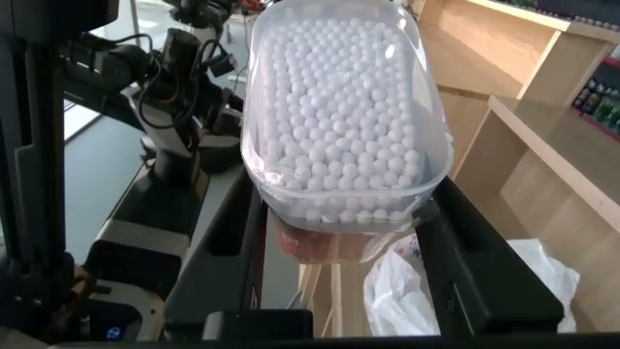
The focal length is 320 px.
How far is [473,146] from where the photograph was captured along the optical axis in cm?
82.1

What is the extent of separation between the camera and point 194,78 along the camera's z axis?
0.519m

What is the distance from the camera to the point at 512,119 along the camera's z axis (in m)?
0.648

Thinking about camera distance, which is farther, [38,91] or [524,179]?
[524,179]

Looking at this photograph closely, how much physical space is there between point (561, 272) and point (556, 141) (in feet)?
0.764

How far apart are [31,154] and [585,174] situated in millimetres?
677

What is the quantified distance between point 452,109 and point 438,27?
2.821 feet

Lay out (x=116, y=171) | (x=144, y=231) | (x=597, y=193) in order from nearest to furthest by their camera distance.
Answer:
(x=597, y=193)
(x=144, y=231)
(x=116, y=171)

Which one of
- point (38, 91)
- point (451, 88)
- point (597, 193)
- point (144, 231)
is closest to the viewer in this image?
point (38, 91)

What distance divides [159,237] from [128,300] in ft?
0.366

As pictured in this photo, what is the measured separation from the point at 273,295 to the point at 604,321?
1080 mm

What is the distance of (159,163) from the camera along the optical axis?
601mm

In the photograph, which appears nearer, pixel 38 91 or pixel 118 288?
pixel 38 91

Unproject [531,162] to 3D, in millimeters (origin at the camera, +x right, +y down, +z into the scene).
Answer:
(567, -24, 792)

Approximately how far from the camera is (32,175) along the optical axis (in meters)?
0.282

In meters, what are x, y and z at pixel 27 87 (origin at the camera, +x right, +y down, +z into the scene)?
(-0.216, -0.065, 0.242)

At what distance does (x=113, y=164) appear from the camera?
1.899m

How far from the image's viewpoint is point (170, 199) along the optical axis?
0.606 metres

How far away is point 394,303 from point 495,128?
572 mm

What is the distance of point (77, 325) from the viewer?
16.89 inches

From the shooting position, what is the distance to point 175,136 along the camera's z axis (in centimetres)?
54.7

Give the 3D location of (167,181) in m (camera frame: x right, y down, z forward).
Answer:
(-0.275, 0.019, 0.617)
